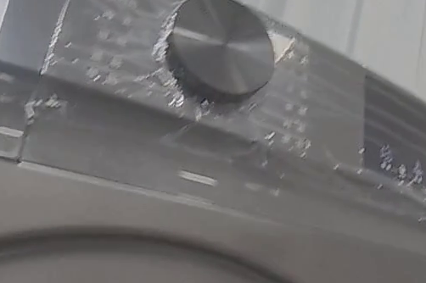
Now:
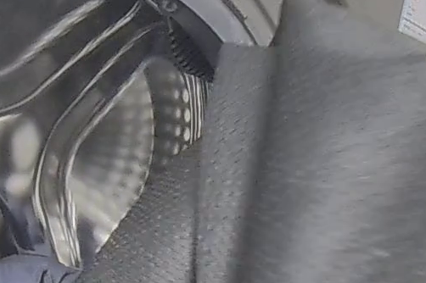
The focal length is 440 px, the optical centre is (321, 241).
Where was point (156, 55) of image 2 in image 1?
out of view
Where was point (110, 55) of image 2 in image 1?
out of view
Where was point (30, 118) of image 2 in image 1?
out of view
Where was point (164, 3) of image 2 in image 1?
out of view
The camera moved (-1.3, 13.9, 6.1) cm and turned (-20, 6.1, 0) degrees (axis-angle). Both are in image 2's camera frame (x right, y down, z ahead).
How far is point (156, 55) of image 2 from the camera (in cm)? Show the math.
Match in image 1: out of view, so can't triangulate
Depth ≈ 49.9 cm
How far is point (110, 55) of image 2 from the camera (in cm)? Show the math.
Match in image 1: out of view, so can't triangulate
Depth ≈ 45.2 cm
